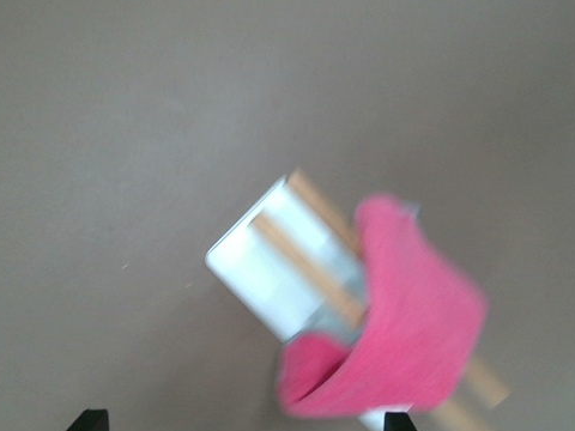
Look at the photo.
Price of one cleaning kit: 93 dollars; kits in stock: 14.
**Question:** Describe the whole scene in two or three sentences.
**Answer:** A pink cloth is draped over a pale, flat object and some light brown, wood-like strips. They are on a plain grey-brown surface, and parts of the picture are blurry. Small dark tips show at the bottom edge of the view.

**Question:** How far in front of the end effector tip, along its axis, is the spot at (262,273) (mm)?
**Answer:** 254 millimeters

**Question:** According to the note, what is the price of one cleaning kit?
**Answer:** One cleaning kit costs 93 dollars.

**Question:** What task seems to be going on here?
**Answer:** Handling or placing a cloth

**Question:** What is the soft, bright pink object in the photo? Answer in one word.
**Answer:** Cloth

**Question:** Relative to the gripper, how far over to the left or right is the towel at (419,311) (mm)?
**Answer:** 106 millimeters to the right

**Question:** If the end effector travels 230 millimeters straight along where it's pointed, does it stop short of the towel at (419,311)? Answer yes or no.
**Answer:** no

